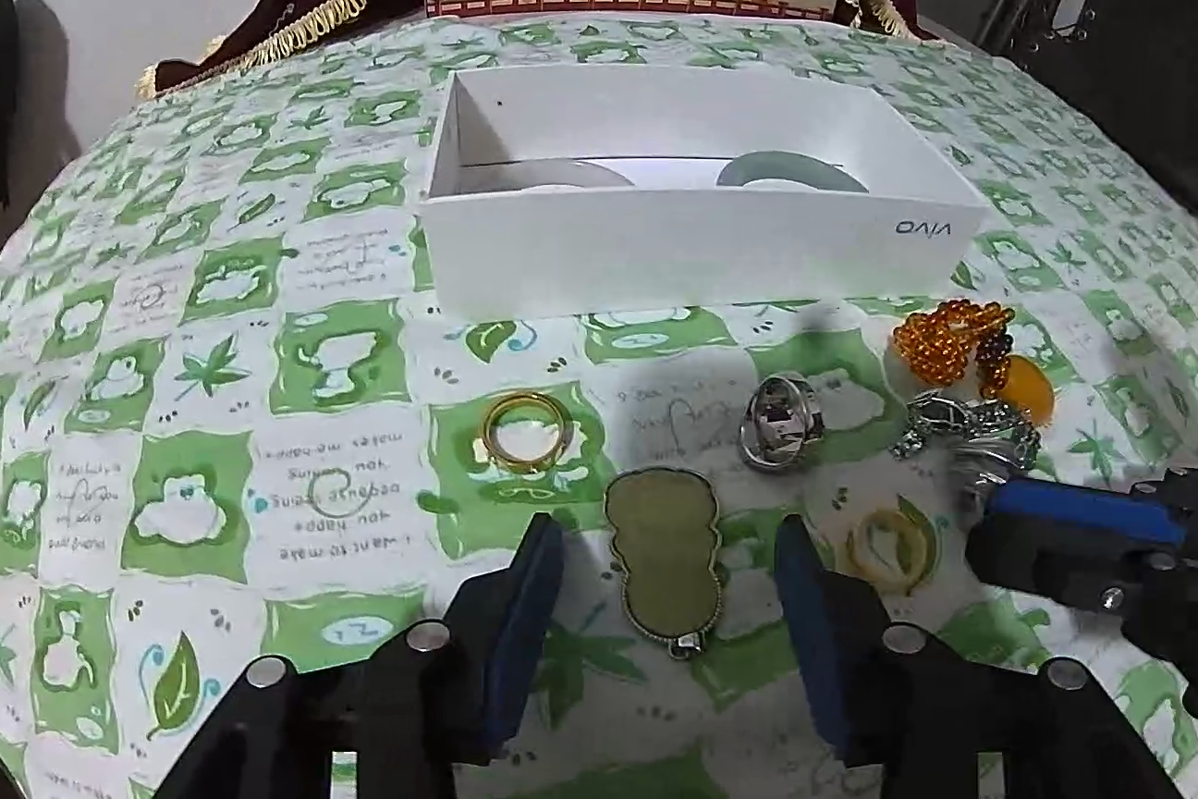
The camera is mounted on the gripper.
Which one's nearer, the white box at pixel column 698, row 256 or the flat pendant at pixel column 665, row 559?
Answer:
flat pendant
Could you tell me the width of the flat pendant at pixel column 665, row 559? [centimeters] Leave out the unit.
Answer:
2.3
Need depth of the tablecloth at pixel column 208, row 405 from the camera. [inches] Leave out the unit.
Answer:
5.0
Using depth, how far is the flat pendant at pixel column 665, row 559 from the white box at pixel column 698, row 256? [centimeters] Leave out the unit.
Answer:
8.9
